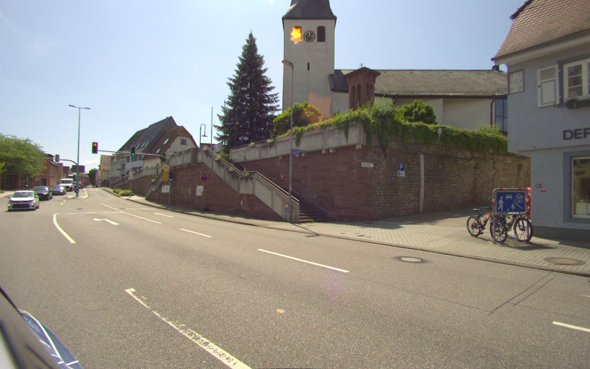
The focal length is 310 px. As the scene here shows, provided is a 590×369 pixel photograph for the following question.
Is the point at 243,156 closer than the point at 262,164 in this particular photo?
No

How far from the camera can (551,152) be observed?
9.45 m

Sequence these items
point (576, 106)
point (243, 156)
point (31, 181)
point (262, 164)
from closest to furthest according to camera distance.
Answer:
point (576, 106)
point (262, 164)
point (243, 156)
point (31, 181)

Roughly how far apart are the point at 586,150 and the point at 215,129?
30.7 metres

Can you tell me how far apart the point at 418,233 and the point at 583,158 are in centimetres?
517

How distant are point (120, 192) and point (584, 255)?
6069cm

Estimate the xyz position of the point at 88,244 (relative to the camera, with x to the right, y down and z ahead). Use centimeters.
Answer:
(-586, 172, 890)

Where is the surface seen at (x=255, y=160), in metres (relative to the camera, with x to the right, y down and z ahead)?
(-2.79, -1.78, 24.59)

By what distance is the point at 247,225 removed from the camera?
15.9 meters

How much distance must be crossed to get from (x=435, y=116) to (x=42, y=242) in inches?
1040

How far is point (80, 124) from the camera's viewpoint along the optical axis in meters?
42.2

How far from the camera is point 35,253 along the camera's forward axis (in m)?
7.54

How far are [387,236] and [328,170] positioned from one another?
24.5 feet

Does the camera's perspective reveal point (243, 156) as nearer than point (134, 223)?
No

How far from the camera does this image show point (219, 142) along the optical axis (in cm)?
3428

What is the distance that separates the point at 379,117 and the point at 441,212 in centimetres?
683

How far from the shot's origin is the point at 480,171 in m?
21.5

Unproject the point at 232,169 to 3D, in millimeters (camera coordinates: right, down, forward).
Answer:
(-4108, -943, 21592)

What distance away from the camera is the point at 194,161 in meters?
27.2

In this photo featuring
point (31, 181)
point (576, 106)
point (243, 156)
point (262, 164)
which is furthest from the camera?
point (31, 181)

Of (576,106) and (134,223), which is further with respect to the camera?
(134,223)

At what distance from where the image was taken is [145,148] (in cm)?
6996

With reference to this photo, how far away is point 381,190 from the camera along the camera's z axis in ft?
55.2
